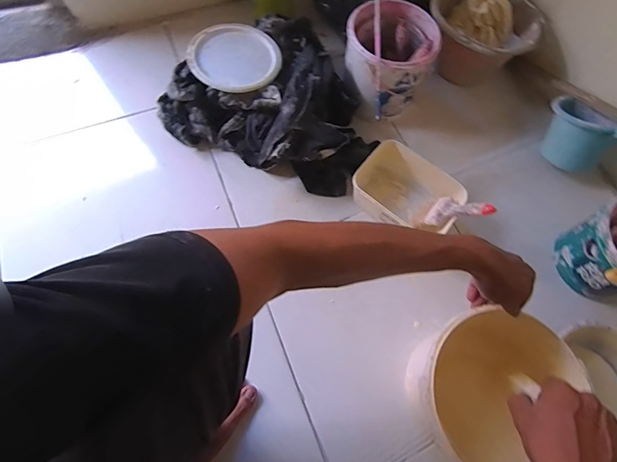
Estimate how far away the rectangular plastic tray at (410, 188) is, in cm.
75.0
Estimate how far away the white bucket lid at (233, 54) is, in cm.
75.5
